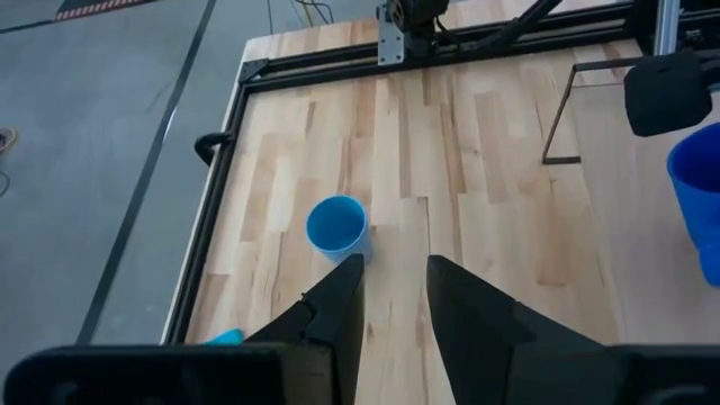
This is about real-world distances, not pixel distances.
Measured point to point, pixel (39, 52) and pixel (324, 231) are 383 centimeters apart.
Looking at pixel (324, 231) and pixel (605, 250), what sits nearer the lens is pixel (605, 250).
From where the picture was taken, pixel (141, 44) is about 279 centimeters away.
In the depth comparison of pixel (39, 52) and pixel (126, 155), the closer one is pixel (126, 155).
Between pixel (186, 294) and pixel (605, 250), the distance is 55 centimeters.
In the comparison between pixel (152, 217) and pixel (186, 294), the closer to the camera is pixel (186, 294).
As the crow flies, pixel (126, 155) to pixel (152, 217) is 56 centimeters.
